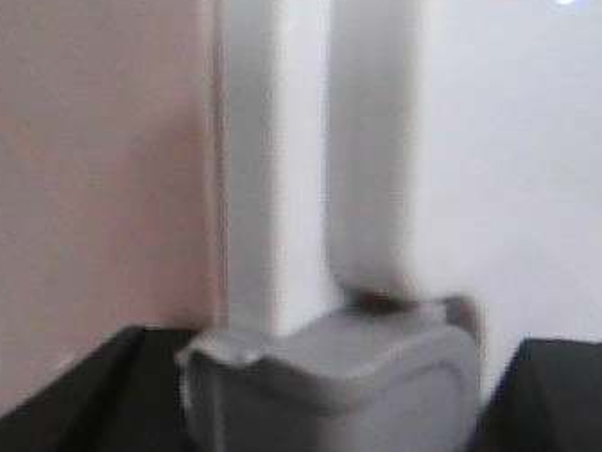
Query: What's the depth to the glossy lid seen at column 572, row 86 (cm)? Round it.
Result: 11
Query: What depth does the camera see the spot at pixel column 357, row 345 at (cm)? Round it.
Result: 10
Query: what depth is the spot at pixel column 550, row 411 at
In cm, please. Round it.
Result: 10
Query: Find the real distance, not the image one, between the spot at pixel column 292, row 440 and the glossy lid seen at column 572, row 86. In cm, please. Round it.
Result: 6
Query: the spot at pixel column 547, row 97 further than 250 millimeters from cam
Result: No.
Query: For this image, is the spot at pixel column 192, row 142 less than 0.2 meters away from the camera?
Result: Yes.
